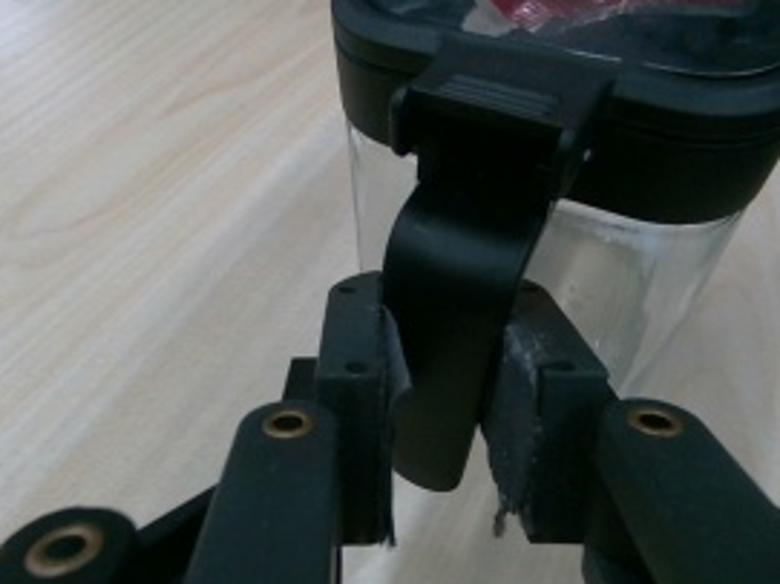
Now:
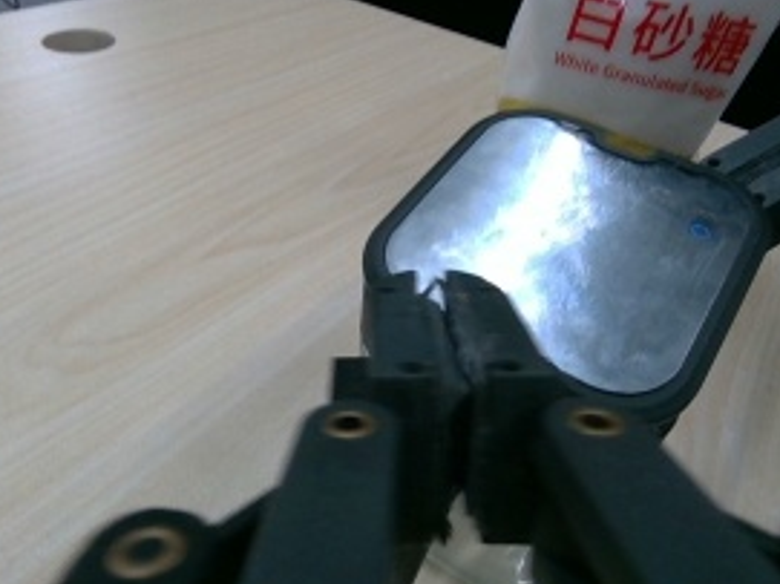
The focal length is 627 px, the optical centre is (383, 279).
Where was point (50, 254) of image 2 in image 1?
out of view
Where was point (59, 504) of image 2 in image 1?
[52, 407]
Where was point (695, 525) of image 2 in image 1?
on the gripper
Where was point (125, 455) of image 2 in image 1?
[117, 341]
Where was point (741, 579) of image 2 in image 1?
on the gripper
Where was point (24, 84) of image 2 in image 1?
out of view
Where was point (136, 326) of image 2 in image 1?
[101, 202]
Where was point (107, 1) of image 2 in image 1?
out of view
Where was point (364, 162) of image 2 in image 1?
out of view
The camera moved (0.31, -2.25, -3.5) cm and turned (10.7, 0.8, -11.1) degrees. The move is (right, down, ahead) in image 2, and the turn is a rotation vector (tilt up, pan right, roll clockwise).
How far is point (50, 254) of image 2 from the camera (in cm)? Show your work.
Same point in image 1: out of view, so can't triangulate
Depth ≈ 26.1 cm
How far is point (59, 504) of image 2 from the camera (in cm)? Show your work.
Same point in image 1: (52, 407)
Lens distortion: small
With the camera's turn undone = (52, 407) rotated by (-10.7, -0.8, 11.1) degrees = (-7, 463)
Shift in x = -7 - 59 = -66 px
Pixels from centre = -7 - 383 = -390 px
Depth = (focal length * move right - pixels from centre * move ahead) / shift = (627 * 0.31 - (-390) * (-3.5)) / (-66) = (194.37 - 1365) / (-66) = -1170.63 / (-66) = 17.7 cm
